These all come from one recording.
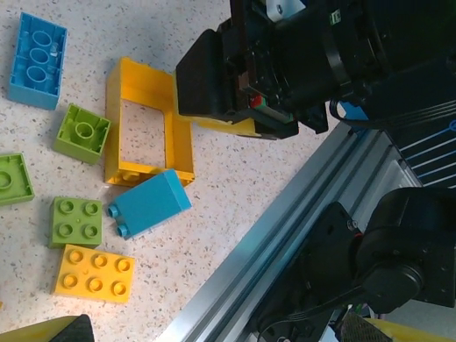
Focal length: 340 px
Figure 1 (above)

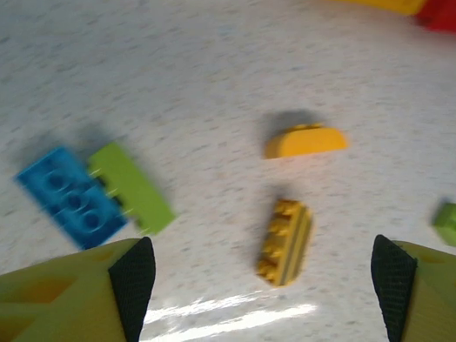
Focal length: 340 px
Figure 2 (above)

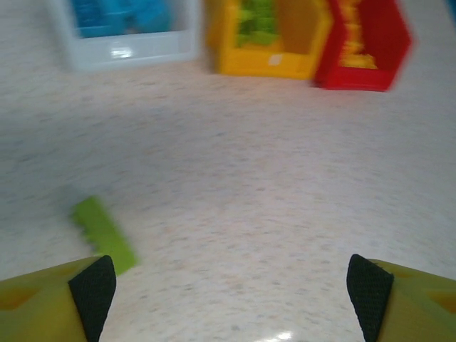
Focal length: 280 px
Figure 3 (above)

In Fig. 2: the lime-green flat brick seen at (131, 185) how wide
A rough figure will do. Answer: Around 2 cm across.
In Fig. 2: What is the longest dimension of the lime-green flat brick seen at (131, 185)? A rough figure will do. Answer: I'd put the lime-green flat brick seen at (131, 185) at 6 cm.
